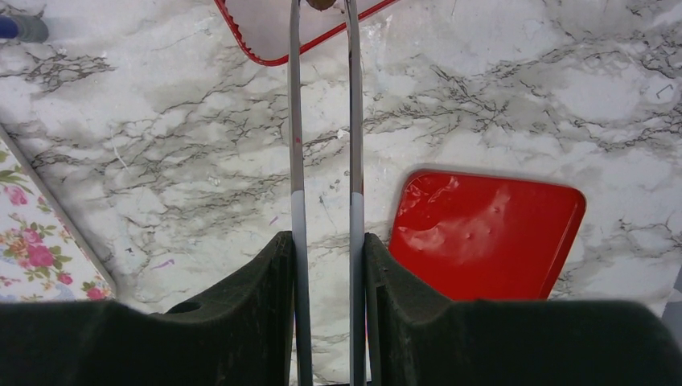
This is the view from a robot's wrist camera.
distance gripper fingertips→the small bottle? Answer in cm. Digits only. 27
Test item: indicate whether the pink floral tray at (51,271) is located left or right of the gripper. left
How much more forward travel do the fingers need to be level with the pink floral tray? Answer in cm. Digits only. 8
